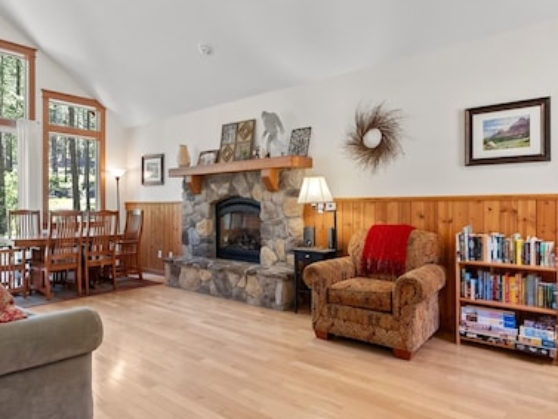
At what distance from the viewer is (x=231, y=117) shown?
5.29 meters

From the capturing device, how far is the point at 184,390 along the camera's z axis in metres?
2.33

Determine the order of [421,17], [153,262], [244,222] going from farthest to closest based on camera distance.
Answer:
[153,262]
[244,222]
[421,17]

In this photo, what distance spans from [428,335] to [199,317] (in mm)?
2078

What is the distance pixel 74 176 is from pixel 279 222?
12.6 feet

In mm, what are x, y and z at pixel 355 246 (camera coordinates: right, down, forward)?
(699, 344, 3702)

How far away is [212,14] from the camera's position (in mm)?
4155

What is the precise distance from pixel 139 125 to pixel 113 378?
512 cm

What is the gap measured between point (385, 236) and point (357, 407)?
1669mm

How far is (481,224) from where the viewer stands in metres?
3.41

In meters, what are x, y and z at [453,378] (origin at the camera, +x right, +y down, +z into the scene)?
(1.10, 1.08, 2.58)

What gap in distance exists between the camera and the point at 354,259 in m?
3.62

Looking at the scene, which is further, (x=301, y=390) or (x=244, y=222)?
(x=244, y=222)

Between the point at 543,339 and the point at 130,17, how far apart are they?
506 centimetres

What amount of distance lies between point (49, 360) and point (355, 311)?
2096 millimetres

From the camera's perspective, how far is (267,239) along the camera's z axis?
15.7 ft

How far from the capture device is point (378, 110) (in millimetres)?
3983

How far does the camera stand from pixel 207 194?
542 centimetres

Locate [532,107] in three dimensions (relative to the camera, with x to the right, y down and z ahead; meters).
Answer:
(1.94, -0.79, 3.19)

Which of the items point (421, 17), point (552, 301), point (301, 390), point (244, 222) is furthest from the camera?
point (244, 222)

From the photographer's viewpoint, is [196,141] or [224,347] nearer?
[224,347]

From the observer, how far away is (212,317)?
12.7ft

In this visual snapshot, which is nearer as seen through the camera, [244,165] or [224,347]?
[224,347]
